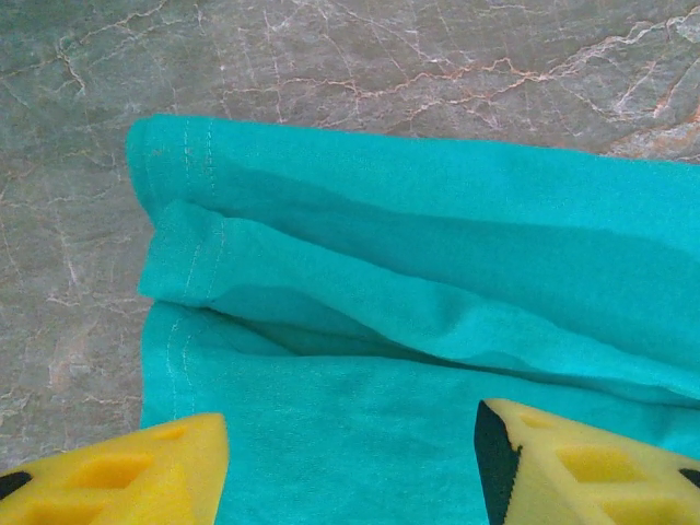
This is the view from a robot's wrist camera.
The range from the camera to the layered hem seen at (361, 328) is 13.7 centimeters.
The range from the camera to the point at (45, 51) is 14.9 centimeters.
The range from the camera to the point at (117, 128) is 14.9 centimeters.
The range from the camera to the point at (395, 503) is 13.8 centimeters.
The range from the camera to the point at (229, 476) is 13.6 centimeters.
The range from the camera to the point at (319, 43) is 15.0 centimeters.
